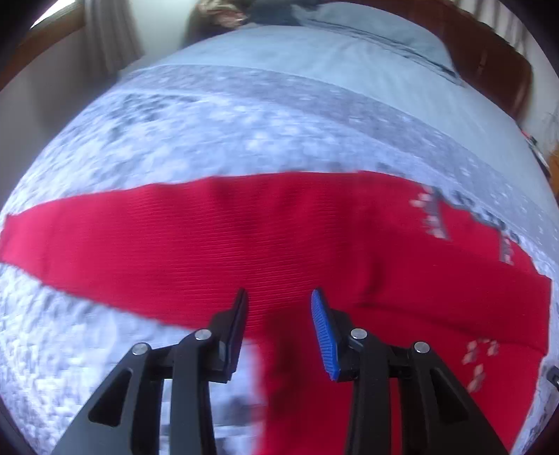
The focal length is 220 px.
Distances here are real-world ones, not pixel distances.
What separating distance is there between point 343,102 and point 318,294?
313 mm

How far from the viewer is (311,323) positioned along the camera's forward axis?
0.440ft

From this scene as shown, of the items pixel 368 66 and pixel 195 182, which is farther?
pixel 368 66

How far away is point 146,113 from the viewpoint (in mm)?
252

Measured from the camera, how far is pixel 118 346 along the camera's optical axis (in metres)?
0.106

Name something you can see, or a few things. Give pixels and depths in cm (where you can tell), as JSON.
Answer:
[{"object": "dark wooden headboard", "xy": [490, 61]}, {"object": "blue pillow", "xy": [367, 36]}, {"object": "red knit cardigan", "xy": [279, 230], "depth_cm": 16.6}]

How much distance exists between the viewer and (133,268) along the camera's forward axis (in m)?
0.139

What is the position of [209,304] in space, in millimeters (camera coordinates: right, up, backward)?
(-48, -52, -135)

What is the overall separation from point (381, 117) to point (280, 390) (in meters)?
0.372

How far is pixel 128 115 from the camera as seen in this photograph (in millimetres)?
253

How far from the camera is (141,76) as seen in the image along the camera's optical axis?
347mm

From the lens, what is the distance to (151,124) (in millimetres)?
236

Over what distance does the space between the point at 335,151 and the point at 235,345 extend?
0.713 ft

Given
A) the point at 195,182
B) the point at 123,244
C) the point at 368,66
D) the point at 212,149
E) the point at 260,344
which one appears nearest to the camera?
the point at 260,344

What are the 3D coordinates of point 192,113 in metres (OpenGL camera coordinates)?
(-0.119, 0.157, -0.249)

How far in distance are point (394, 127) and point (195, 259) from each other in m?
0.330

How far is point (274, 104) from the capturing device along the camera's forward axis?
271mm

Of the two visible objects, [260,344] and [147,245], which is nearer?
[260,344]
